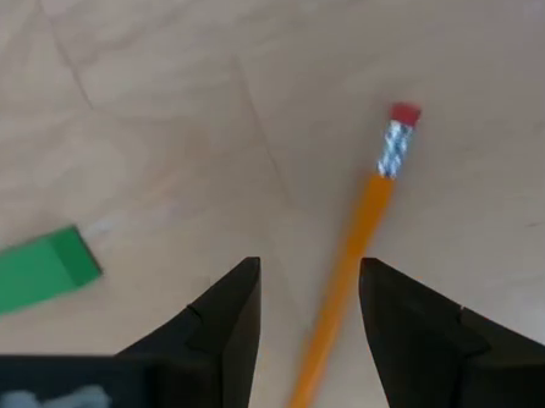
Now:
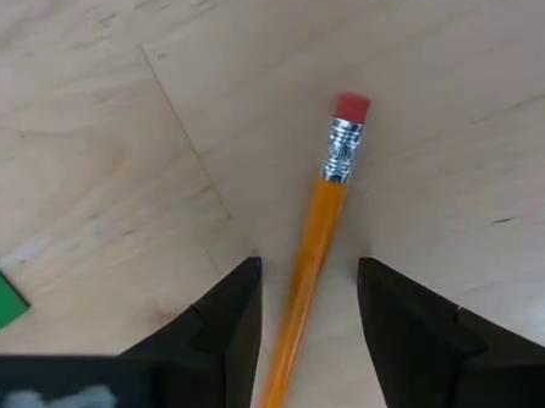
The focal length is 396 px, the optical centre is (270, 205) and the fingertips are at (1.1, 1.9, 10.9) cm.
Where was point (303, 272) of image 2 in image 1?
[349, 259]
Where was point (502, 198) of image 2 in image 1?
[530, 204]
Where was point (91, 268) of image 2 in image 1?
[160, 242]
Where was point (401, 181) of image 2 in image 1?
[442, 181]
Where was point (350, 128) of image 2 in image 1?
[401, 131]
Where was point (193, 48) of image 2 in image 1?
[276, 57]
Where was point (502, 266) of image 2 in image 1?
[526, 267]
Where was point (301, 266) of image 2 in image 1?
[347, 253]
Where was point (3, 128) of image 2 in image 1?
[106, 113]
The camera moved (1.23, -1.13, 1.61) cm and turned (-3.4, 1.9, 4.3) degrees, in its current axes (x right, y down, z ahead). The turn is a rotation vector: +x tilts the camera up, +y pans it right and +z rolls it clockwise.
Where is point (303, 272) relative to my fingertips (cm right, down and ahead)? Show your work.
In image 1: (349, 259)
Lens distortion: small
Corrected for the turn = (349, 259) rotated by (3.4, -1.9, -4.3) degrees = (338, 229)
Parallax in y = 229 - 272 = -43 px
Pixels from centre = 229 - 205 = 24 px
Depth = (focal length * move down - pixels from centre * move ahead) / parallax = (396 * (-1.13) - 24 * 1.61) / (-43) = (-447.48 - 38.64) / (-43) = -486.12 / (-43) = 11.3 cm
Right of the camera = (x - centre x) * depth / focal length = (303 - 270) * 11.3 / 396 = 0.9 cm
Down from the camera = (y - centre y) * depth / focal length = (272 - 205) * 11.3 / 396 = 1.9 cm
From the fingertips = (right, down, depth) - fingertips = (0.9, 1.9, 11.3) - (1.1, 1.9, 10.9) = (-0.2, 0.0, 0.4) cm
If I closed now, would that point be between the fingertips? yes
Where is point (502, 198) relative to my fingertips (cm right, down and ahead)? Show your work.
In image 1: (530, 204)
Lens distortion: small
Corrected for the turn = (530, 204) rotated by (3.4, -1.9, -4.3) degrees = (511, 162)
Parallax in y = 162 - 198 = -36 px
Pixels from centre = 162 - 205 = -43 px
Depth = (focal length * move down - pixels from centre * move ahead) / parallax = (396 * (-1.13) - (-43) * 1.61) / (-36) = (-447.48 - (-69.23)) / (-36) = -378.25 / (-36) = 10.5 cm
Right of the camera = (x - centre x) * depth / focal length = (502 - 270) * 10.5 / 396 = 6.2 cm
Down from the camera = (y - centre y) * depth / focal length = (198 - 205) * 10.5 / 396 = -0.2 cm
From the fingertips = (right, down, depth) - fingertips = (6.2, -0.2, 10.5) - (1.1, 1.9, 10.9) = (5.1, -2.1, -0.4) cm
If I closed now, would that point be between the fingertips? no
